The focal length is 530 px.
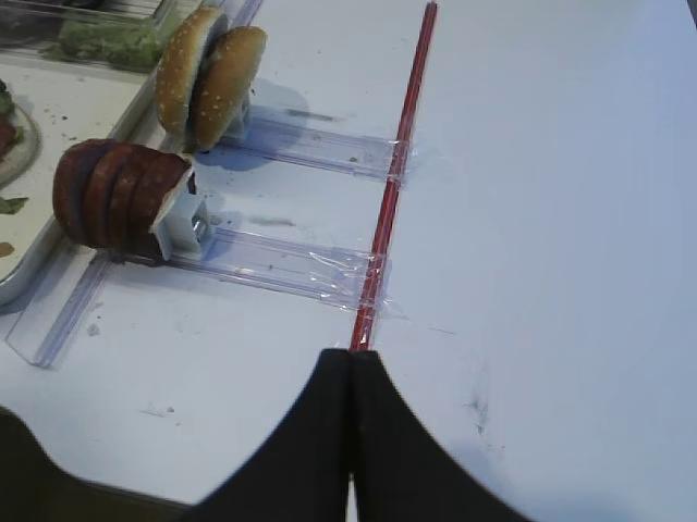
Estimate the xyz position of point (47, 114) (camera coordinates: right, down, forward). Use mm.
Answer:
(-216, -92, 380)

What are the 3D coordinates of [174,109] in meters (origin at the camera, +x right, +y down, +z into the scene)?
(-0.108, -0.083, 0.326)

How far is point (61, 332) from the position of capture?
0.962 ft

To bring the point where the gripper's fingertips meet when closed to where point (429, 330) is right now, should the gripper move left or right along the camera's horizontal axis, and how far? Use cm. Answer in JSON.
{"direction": "right", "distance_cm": 4.6}

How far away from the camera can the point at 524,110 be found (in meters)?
0.433

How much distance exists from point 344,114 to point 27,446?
0.295m

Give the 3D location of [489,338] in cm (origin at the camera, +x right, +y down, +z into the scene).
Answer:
(8.0, 5.5, 31.1)

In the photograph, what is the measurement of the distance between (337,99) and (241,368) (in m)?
0.233

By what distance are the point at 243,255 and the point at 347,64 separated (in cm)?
20.9

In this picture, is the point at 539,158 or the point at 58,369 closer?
the point at 58,369

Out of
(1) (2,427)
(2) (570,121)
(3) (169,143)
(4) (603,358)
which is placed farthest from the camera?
(2) (570,121)

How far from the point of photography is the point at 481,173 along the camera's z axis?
38.8 centimetres

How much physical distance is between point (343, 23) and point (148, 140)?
0.703 feet

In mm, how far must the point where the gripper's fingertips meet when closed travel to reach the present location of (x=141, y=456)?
183

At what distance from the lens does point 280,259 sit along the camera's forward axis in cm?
33.3

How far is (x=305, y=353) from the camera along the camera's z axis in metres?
0.296

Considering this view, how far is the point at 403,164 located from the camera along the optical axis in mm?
387

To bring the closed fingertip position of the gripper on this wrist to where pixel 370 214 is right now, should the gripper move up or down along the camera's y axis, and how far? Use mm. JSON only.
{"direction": "up", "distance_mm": 53}

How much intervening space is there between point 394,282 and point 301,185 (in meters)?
0.100

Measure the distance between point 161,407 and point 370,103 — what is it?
0.894 feet

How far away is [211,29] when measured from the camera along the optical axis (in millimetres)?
330

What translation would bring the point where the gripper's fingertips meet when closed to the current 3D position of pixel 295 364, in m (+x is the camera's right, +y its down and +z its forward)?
(-0.031, 0.033, 0.173)

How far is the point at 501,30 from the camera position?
1.615 ft

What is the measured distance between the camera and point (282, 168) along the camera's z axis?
0.380 metres

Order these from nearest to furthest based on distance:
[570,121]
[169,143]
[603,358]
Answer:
[603,358] < [169,143] < [570,121]

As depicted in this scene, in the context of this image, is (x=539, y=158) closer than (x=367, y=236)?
No

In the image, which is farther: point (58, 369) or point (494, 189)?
point (494, 189)
